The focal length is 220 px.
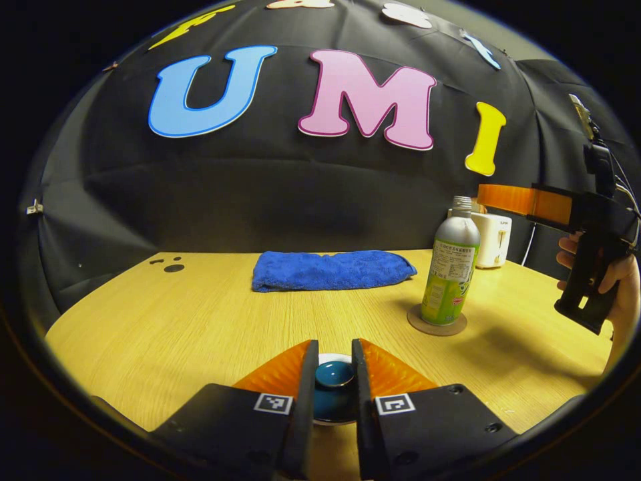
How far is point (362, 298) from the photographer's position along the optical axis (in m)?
0.36

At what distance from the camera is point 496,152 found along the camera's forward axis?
0.51 m

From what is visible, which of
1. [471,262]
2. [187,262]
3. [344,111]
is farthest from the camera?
[187,262]

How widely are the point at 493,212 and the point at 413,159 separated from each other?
1.037 feet

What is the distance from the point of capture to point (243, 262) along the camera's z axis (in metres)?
0.52

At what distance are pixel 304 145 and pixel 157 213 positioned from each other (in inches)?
17.38

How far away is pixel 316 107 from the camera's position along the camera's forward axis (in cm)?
41.3

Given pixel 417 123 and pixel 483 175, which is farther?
pixel 483 175

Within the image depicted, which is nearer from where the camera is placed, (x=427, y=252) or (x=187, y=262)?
(x=187, y=262)

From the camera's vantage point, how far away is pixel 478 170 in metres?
0.53

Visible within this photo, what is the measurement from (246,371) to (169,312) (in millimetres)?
186

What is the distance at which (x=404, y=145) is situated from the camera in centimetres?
48.0

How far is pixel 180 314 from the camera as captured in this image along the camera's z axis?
260mm

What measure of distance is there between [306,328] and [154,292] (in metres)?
0.31

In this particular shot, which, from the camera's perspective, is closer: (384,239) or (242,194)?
(242,194)

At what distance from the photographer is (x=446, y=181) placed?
542mm

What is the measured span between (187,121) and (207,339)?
51.7 centimetres

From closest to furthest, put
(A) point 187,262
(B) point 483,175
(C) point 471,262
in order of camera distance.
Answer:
(C) point 471,262, (A) point 187,262, (B) point 483,175

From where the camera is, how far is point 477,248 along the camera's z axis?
0.709ft

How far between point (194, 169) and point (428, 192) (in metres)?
0.64

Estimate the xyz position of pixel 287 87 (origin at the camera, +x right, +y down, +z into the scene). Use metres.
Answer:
(-0.087, -0.415, 0.381)

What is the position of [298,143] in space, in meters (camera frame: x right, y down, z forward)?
(-0.054, -0.256, 0.453)

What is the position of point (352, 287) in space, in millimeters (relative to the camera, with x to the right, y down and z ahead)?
(62, 103, 398)
